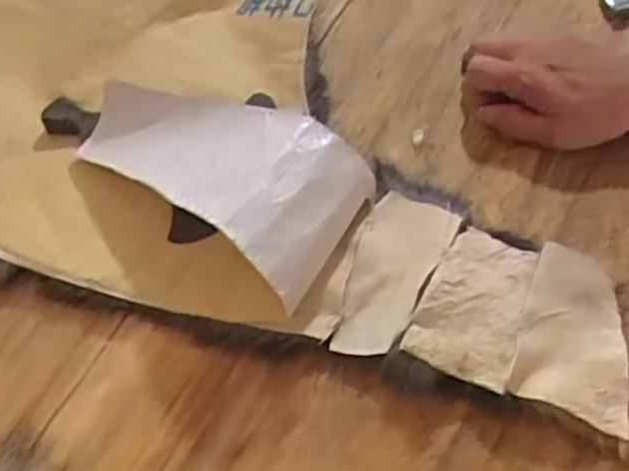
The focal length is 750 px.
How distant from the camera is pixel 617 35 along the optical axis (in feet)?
1.718

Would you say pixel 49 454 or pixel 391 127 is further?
pixel 391 127

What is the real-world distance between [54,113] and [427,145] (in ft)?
0.860

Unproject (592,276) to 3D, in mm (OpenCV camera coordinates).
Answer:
(155, 23, 412)

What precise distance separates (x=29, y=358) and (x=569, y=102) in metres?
0.361

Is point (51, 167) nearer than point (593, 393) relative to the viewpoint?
No

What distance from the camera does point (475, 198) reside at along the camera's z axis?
1.512ft

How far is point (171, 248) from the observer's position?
0.470 m

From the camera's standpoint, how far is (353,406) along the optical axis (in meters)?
0.401

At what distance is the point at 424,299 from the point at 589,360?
0.091 meters

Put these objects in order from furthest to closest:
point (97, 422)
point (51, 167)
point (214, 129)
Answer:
point (51, 167) > point (214, 129) > point (97, 422)

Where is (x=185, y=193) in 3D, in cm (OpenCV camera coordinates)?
(-7.3, -2.3, 42.6)

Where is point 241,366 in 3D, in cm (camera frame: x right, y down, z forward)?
(-4.1, 7.4, 42.2)

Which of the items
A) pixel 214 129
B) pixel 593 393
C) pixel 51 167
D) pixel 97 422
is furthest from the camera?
pixel 51 167

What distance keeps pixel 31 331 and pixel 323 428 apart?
0.195 metres

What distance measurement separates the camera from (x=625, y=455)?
0.363 m

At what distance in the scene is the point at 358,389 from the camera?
0.403 metres

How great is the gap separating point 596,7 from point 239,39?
0.866 ft

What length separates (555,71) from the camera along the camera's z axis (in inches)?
17.93

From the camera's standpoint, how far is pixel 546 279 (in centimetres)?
40.6

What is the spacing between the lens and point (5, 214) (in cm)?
49.7

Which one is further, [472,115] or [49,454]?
[472,115]

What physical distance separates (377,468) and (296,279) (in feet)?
0.349
